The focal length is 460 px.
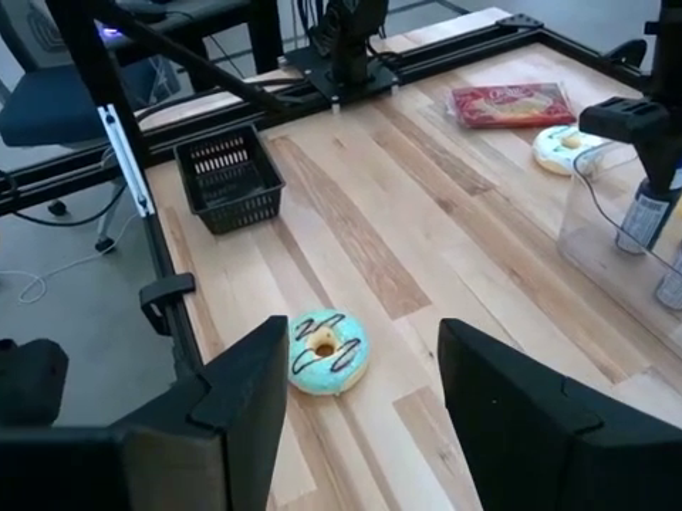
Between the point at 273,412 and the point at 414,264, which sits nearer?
the point at 273,412

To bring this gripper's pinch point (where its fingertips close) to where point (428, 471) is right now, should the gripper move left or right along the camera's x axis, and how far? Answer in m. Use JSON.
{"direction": "right", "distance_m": 0.063}

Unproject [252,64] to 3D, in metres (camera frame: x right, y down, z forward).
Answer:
(-0.236, -0.505, 1.209)

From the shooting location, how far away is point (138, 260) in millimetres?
1841

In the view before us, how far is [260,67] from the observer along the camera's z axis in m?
1.146

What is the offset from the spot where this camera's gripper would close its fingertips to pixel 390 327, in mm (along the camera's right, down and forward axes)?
(42, 52, 350)

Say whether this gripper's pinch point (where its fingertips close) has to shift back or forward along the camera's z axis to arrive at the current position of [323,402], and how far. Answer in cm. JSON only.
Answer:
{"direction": "forward", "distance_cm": 30.0}

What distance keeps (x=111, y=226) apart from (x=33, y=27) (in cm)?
80.9

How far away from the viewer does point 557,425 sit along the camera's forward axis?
0.062 metres

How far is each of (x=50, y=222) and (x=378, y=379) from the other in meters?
2.121

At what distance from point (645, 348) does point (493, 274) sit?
0.489 feet

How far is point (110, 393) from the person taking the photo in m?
1.443

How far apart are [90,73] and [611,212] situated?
0.653 metres

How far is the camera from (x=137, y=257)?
1.854 meters

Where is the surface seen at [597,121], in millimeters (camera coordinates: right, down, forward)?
(205, -108, 377)

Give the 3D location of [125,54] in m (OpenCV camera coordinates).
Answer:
(-0.403, -0.376, 0.843)

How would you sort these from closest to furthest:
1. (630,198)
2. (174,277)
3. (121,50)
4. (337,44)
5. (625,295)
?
(625,295)
(174,277)
(630,198)
(337,44)
(121,50)

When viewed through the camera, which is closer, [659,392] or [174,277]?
[659,392]

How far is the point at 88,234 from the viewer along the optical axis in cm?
196.7

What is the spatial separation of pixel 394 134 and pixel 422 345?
364mm

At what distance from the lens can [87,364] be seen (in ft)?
5.006

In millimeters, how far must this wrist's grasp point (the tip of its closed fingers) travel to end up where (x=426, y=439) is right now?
310

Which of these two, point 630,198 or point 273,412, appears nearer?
point 273,412

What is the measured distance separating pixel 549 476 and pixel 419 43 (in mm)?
924

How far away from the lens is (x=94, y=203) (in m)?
2.103

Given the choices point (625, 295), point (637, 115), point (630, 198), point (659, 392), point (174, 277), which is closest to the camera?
point (637, 115)

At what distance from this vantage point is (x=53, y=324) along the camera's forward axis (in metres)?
1.647
